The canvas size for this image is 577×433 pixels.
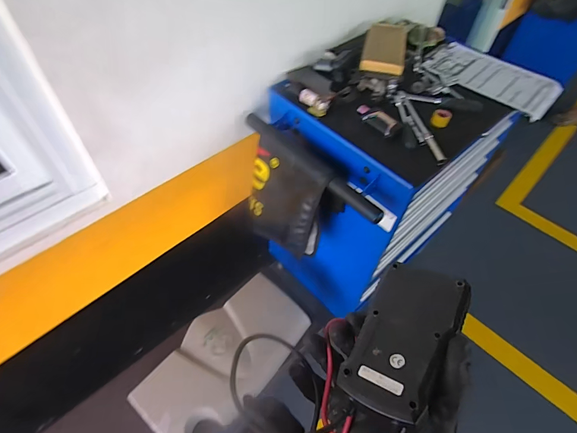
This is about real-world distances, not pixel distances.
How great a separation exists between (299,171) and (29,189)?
53.9cm

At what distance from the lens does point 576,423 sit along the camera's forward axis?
4.231ft

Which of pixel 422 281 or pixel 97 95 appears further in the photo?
pixel 97 95

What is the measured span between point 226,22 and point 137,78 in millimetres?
251

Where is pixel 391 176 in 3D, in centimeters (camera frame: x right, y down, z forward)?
(21.6, -8.4, 70.3)

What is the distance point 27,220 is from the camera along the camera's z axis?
26.41 inches

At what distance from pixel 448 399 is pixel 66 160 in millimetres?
710

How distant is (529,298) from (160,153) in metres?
2.103

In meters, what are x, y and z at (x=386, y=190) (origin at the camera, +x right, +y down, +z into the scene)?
(0.216, -0.058, 0.740)

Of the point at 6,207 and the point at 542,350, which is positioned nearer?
the point at 6,207

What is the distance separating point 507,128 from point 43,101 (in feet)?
3.933

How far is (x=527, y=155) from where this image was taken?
7.455 feet

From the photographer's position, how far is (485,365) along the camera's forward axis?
1462 mm

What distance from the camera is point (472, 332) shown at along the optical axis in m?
1.454

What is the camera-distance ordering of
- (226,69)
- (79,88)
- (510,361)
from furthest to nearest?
(510,361) → (226,69) → (79,88)

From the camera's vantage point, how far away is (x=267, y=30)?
2.840ft

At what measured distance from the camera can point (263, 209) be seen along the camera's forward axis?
3.048 ft

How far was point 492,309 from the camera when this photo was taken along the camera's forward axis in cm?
207.2

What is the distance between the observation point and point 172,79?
2.372ft

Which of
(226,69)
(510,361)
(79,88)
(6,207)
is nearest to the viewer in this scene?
(79,88)

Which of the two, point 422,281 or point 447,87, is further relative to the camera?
point 447,87

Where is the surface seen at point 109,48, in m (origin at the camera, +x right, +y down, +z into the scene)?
(-0.311, -0.292, 0.585)

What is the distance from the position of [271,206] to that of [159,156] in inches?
12.02
